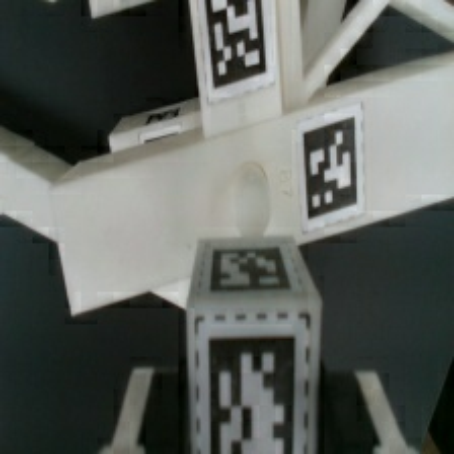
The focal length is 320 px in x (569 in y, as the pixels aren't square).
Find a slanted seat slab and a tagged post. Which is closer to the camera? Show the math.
Slanted seat slab: pixel (142, 213), depth ≈ 12.5 cm
Tagged post: pixel (254, 325), depth ≈ 7.2 cm
Comparison: 7.2 < 12.5
Closer to the camera: tagged post
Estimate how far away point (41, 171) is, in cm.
19.9
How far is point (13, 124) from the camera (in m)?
0.216
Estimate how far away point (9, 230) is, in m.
0.226
